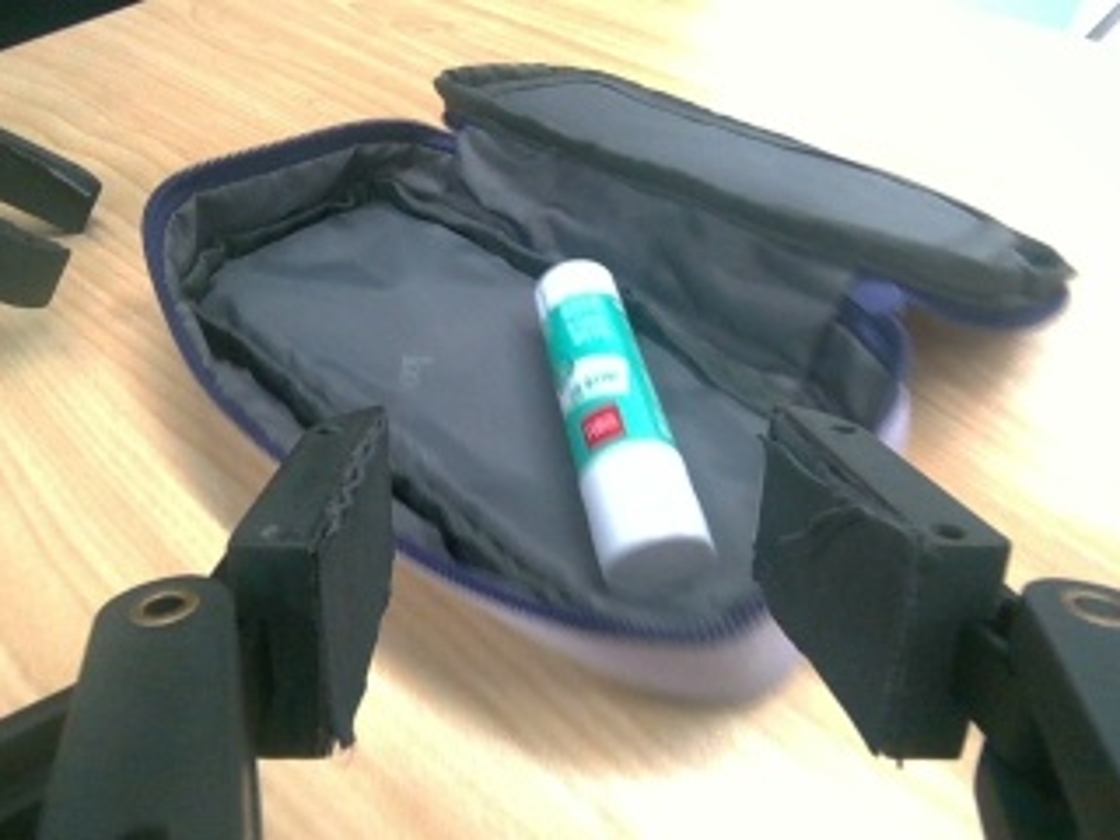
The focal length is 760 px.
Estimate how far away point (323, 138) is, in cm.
26.0
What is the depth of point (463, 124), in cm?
28.3
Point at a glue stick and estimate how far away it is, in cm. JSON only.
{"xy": [645, 516], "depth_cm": 16.7}
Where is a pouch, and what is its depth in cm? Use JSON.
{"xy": [351, 246], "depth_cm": 26.5}
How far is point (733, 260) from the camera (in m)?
0.226
